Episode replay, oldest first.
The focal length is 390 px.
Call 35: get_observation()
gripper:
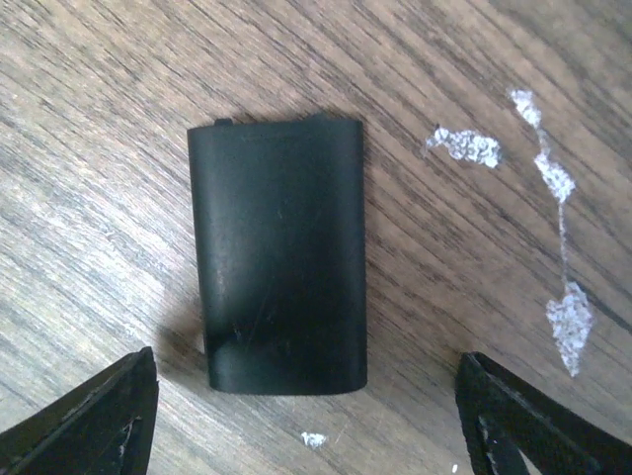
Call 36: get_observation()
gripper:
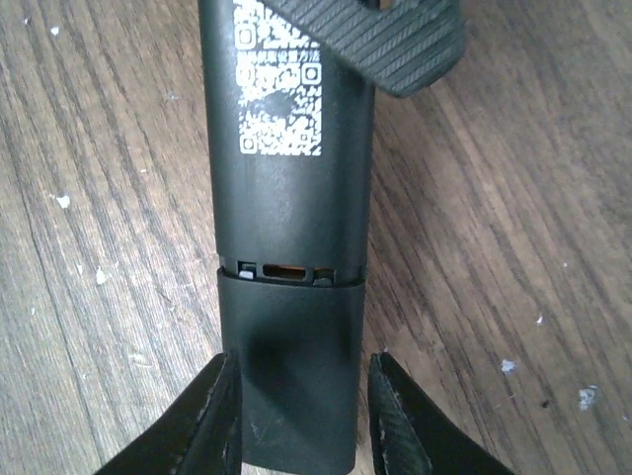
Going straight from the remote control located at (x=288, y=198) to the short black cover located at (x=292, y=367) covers 0.04 m.
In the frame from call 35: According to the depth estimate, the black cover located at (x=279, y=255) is 0.09 m from the camera.
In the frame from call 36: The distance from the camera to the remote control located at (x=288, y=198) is 0.09 m.
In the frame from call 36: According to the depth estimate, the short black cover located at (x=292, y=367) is 0.10 m from the camera.
